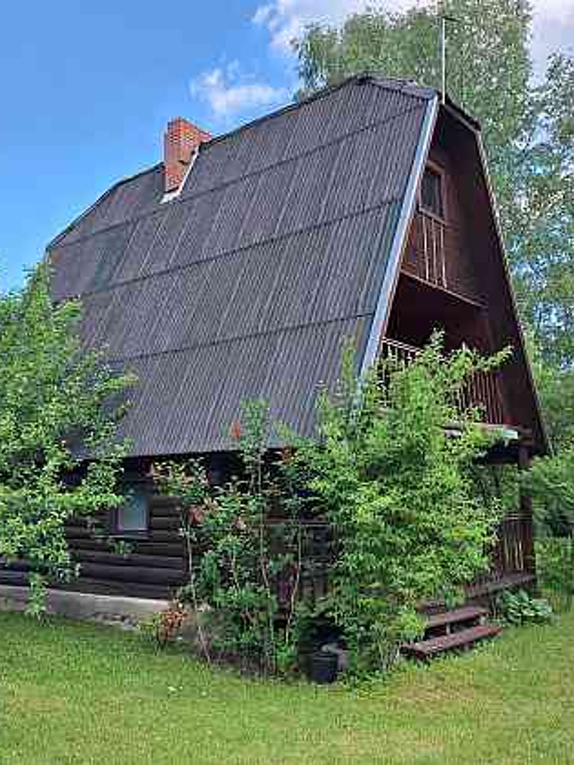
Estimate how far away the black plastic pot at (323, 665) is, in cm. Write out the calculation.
Edges: (323, 650), (323, 684)
True span ≈ 35.7 cm
Span in pixels = 684 − 650 = 34 px
Focal length ≈ 750 px
Depth = focal length × true span / span in pixels = 750 × 35.7 / 34 = 787.5 cm
